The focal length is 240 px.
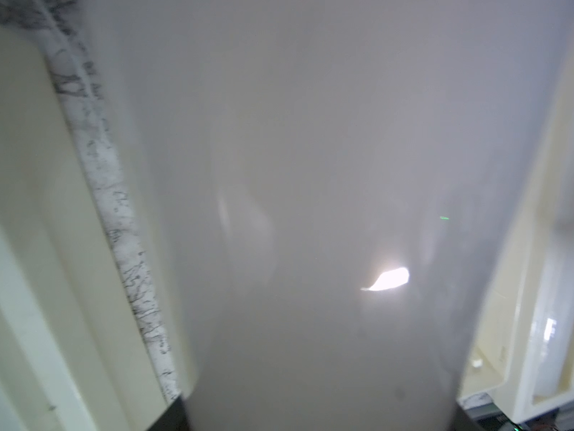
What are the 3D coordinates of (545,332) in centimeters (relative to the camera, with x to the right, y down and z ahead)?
(21.9, 9.2, 18.1)

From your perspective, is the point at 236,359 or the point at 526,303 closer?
the point at 236,359

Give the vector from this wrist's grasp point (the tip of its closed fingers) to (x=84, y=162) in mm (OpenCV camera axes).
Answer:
(-140, -84, 77)

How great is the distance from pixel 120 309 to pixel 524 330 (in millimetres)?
325

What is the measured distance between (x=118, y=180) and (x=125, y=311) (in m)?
0.096

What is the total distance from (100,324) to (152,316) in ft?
0.107

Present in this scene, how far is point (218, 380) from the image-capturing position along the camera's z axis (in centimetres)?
7.7

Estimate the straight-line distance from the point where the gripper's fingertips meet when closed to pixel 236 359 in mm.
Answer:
28

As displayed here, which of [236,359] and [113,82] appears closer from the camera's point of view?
[236,359]

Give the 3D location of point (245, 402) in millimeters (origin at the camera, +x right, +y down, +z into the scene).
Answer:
(-12, 52, 71)

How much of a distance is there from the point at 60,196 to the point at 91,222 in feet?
0.071

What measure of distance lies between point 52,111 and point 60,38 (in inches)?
1.52

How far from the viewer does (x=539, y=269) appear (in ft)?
0.523

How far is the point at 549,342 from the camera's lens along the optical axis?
0.188 meters

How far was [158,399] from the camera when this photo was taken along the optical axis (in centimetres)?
22.3

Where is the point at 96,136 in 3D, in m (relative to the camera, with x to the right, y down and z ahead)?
(-0.122, -0.047, 0.168)

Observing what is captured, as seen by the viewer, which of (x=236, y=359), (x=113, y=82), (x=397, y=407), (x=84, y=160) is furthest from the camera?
(x=84, y=160)

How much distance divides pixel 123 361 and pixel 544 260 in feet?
1.085

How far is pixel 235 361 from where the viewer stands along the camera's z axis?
85 mm

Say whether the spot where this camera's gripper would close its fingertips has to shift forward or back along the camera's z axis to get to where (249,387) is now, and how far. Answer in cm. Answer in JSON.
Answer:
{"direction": "back", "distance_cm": 1.8}

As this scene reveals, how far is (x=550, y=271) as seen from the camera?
16.0 centimetres

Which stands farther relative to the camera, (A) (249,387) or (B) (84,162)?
(B) (84,162)

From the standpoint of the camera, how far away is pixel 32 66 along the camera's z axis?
0.508ft

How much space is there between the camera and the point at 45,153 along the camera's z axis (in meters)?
0.165

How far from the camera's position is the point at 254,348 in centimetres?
9.3

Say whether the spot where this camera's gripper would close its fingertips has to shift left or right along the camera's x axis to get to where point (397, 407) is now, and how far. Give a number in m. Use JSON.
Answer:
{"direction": "right", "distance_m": 0.022}

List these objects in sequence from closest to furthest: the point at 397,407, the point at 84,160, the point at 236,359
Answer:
the point at 397,407, the point at 236,359, the point at 84,160
